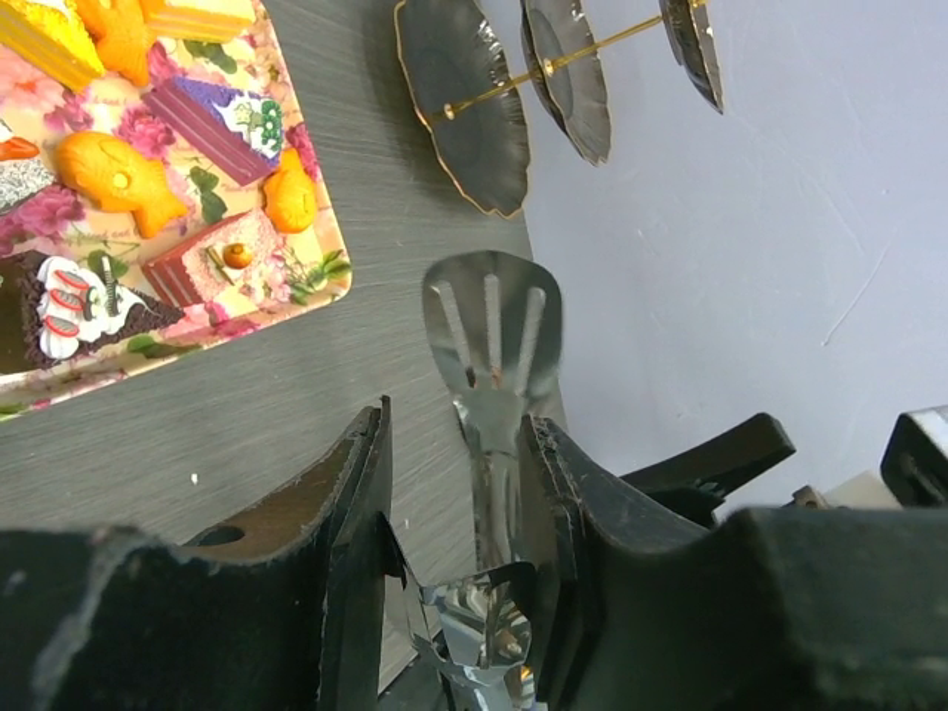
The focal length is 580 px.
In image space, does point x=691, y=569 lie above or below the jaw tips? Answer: below
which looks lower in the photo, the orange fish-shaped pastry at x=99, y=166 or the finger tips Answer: the finger tips
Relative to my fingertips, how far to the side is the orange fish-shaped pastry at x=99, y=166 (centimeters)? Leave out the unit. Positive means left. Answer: 17.1
